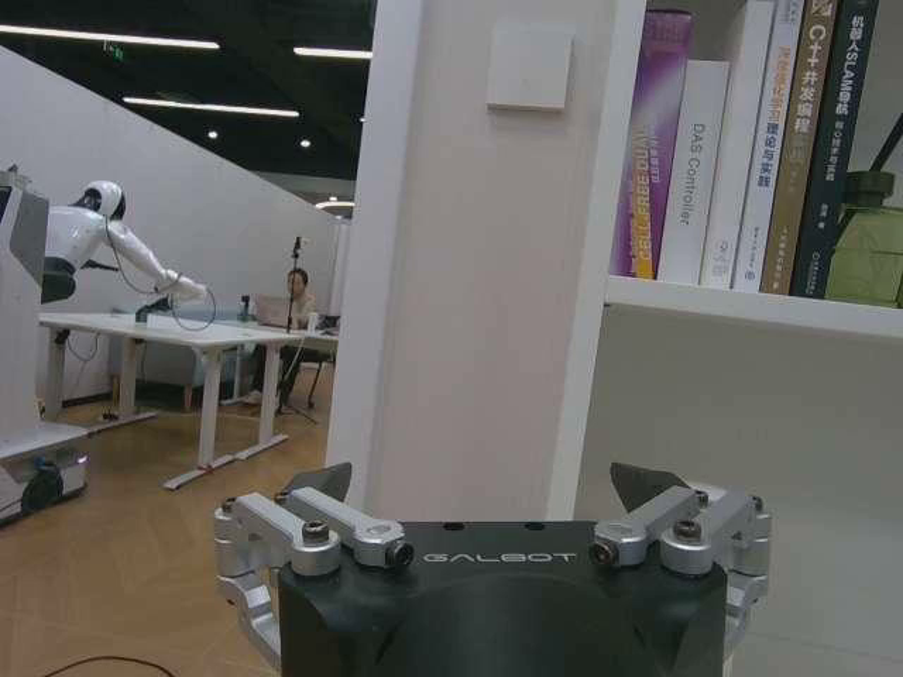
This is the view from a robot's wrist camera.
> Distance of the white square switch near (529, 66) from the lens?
It's 60.4 cm away.
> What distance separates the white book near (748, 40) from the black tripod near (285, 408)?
About 453.2 cm.
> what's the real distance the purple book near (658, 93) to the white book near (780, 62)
Somewhere around 8.5 cm.
